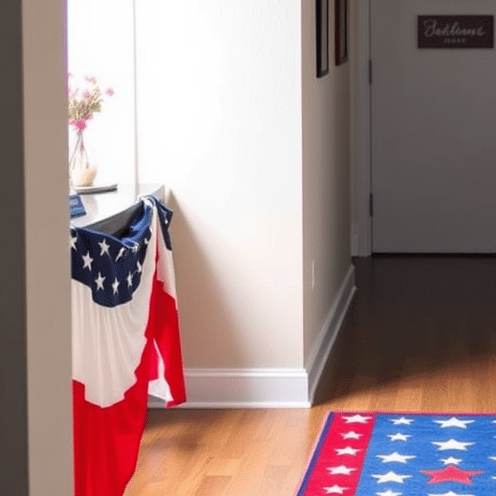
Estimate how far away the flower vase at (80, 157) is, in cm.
468.8
